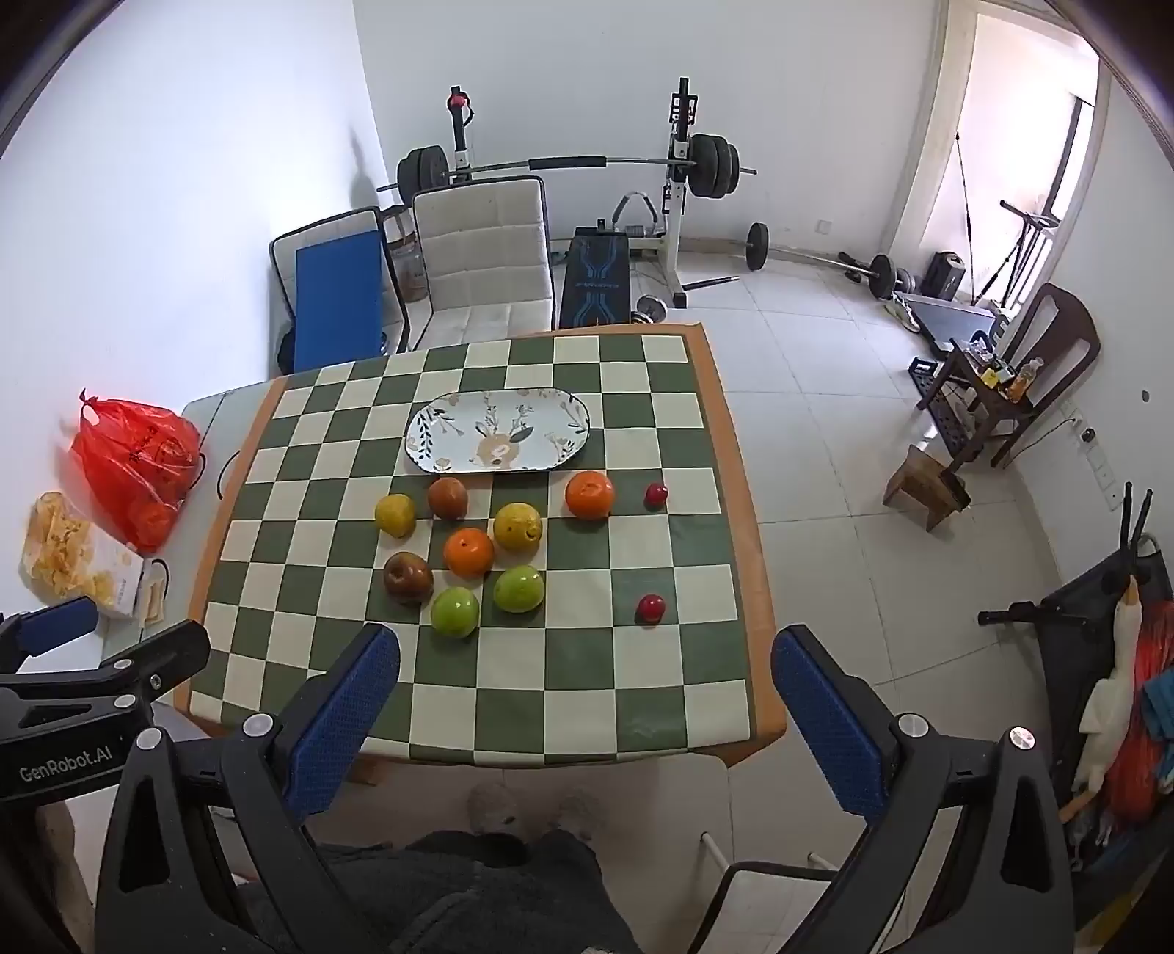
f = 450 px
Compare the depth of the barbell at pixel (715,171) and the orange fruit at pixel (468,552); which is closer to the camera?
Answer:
the orange fruit
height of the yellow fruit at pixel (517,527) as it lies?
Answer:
51 mm
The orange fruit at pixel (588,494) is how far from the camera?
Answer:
559 mm
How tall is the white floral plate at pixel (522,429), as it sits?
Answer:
17 mm
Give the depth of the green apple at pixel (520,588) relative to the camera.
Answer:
503 mm
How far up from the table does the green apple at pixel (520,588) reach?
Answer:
43 mm
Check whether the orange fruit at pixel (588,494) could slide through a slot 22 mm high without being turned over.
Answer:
no
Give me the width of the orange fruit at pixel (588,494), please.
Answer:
61 mm
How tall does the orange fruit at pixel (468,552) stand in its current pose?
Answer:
46 mm
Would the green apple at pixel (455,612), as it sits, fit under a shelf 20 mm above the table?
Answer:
no
